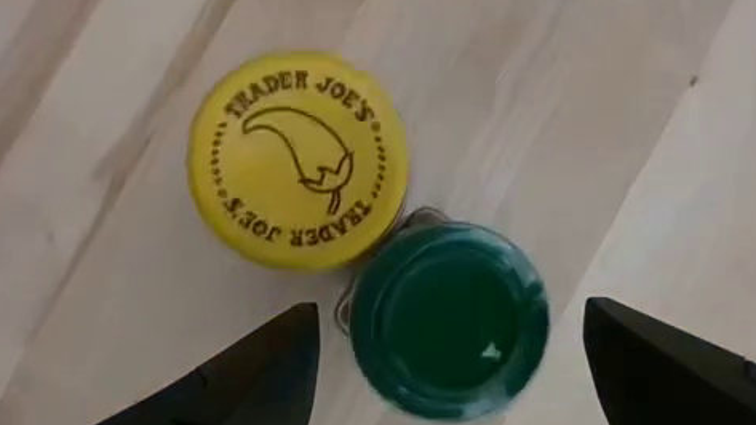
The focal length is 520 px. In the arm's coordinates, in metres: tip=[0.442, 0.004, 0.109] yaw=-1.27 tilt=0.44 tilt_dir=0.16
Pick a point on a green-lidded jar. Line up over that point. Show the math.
Green-lidded jar: pixel (448, 312)
Where the gripper would land: (442, 319)
Error right in the image ≈ 0.002 m
Error up in the image ≈ 0.002 m
Image right, in the arm's axes = (cos(yaw), sin(yaw)) = (cos(-1.27), sin(-1.27)) = (0.296, -0.955)
Image up, in the arm's axes = (-sin(yaw), cos(yaw)) = (0.955, 0.296)
Move = error right · image right + error up · image up = 0.002 · (0.296, -0.955) + 0.002 · (0.955, 0.296) = (0.003, -0.001) m
New position = tip + move = (0.442, 0.004) + (0.003, -0.001) = (0.445, 0.003) m
Length of the move = √(0.003² + (-0.001)²) = 0.003 m
Lined up to begin with (within 0.02 m)? 0.003 < 0.02, so yes
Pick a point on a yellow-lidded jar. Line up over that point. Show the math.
Yellow-lidded jar: pixel (299, 147)
Where the gripper would land: (442, 319)
Error right in the image ≈ -0.031 m
Error up in the image ≈ 0.037 m
Image right, in the arm's axes = (cos(yaw), sin(yaw)) = (cos(-1.27), sin(-1.27)) = (0.296, -0.955)
Image up, in the arm's axes = (-sin(yaw), cos(yaw)) = (0.955, 0.296)
Move = error right · image right + error up · image up = -0.031 · (0.296, -0.955) + 0.037 · (0.955, 0.296) = (0.026, 0.041) m
New position = tip + move = (0.442, 0.004) + (0.026, 0.041) = (0.468, 0.045) m
Length of the move = √(0.026² + 0.041²) = 0.049 m
Lined up to begin with (within 0.02 m)? 0.049 ≥ 0.02, so no
